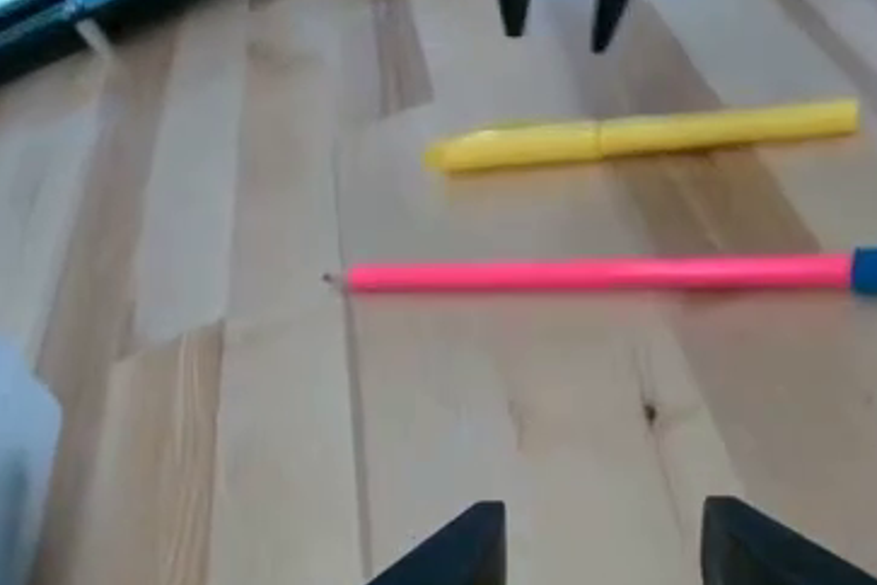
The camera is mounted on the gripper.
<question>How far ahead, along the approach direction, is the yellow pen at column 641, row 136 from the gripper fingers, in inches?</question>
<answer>6</answer>
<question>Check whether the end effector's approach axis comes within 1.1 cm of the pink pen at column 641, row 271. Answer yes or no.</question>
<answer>No.</answer>
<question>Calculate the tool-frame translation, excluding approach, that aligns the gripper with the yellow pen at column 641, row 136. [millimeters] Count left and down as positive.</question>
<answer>(-22, -50)</answer>
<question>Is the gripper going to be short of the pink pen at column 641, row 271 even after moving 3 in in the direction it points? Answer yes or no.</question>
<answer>Yes.</answer>
